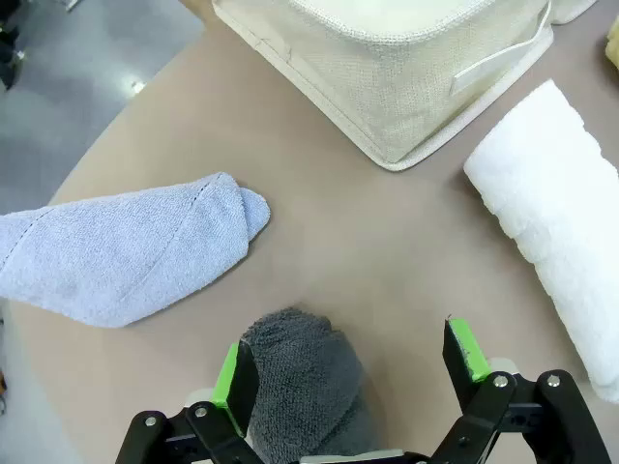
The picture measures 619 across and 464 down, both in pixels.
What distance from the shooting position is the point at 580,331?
157mm

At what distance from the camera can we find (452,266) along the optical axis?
0.754ft

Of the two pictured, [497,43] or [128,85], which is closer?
[497,43]

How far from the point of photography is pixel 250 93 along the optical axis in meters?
0.283

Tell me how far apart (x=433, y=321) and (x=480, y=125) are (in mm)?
150

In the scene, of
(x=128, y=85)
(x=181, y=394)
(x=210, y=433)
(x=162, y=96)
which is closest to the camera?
(x=210, y=433)

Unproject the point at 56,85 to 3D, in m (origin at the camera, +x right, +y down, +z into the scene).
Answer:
(-1.637, -0.981, 1.710)

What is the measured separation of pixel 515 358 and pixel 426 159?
0.160m

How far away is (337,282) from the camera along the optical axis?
24.8 centimetres

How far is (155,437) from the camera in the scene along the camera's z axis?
0.261 feet

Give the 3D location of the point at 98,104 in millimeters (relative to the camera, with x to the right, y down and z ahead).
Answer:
(-1118, -699, 1544)

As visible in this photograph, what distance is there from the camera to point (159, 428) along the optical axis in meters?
0.083

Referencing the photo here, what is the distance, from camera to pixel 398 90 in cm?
14.5

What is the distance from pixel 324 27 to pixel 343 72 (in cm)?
3.2

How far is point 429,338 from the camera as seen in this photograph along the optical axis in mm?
228

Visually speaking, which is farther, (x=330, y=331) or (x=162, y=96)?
(x=162, y=96)

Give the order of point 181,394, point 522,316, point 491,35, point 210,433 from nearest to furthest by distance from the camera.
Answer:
point 210,433
point 491,35
point 522,316
point 181,394

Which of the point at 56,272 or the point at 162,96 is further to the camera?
the point at 162,96

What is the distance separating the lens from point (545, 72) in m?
0.224

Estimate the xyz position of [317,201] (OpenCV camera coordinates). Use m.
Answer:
(0.007, -0.025, 0.258)

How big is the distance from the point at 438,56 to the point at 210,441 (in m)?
0.158

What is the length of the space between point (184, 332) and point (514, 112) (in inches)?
11.28

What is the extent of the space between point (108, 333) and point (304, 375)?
8.83 inches
